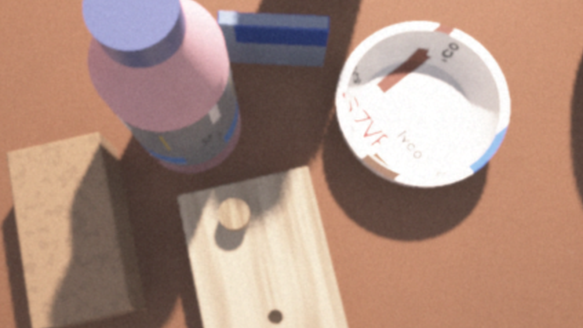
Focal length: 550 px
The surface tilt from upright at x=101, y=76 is 29°.
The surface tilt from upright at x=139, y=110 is 29°.
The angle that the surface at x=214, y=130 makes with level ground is 90°.
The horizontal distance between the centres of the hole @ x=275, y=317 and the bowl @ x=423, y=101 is 5 inches.
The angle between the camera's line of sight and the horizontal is 76°.
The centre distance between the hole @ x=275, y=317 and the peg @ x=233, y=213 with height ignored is 2 inches.
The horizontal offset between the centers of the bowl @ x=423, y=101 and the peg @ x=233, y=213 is 4 inches.
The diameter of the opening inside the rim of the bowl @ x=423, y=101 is 3 inches.
